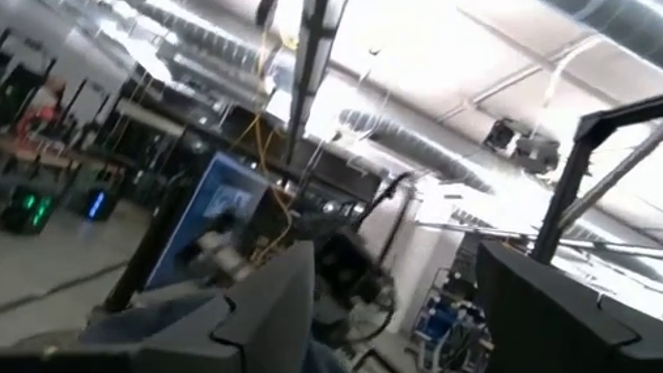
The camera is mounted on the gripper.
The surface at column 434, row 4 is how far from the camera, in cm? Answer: 295.4
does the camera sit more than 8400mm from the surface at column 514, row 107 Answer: No.
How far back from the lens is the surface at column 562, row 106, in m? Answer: 3.351
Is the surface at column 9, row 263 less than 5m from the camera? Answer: Yes.
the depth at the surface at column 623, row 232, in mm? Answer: 4472
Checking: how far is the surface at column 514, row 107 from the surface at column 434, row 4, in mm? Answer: 1357
